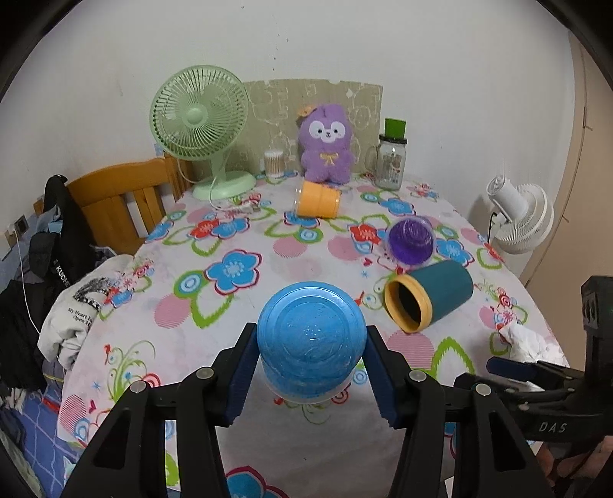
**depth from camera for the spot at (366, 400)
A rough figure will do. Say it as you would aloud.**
nineteen centimetres

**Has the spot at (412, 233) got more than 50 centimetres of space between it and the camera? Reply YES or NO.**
NO

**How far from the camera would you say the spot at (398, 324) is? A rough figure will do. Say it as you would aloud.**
twenty-five centimetres

